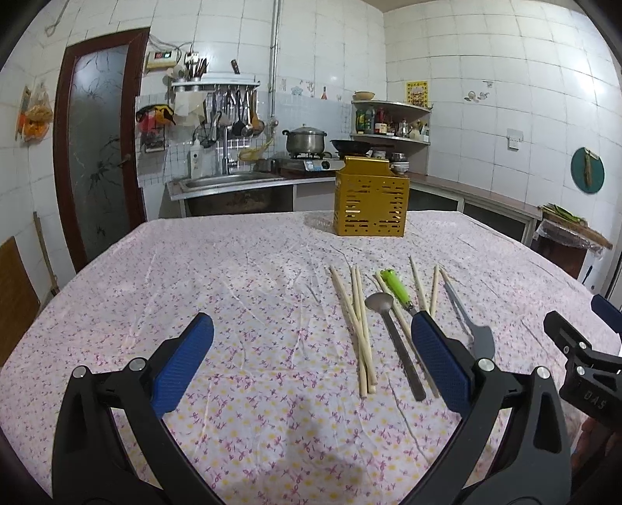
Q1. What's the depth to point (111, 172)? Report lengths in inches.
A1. 41.6

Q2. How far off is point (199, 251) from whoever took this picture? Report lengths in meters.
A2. 0.408

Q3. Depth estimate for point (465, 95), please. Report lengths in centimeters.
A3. 143.2

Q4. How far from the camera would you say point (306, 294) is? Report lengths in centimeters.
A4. 30.5

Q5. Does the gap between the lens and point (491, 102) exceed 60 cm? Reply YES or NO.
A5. YES

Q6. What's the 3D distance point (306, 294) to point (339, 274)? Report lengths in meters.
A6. 0.067

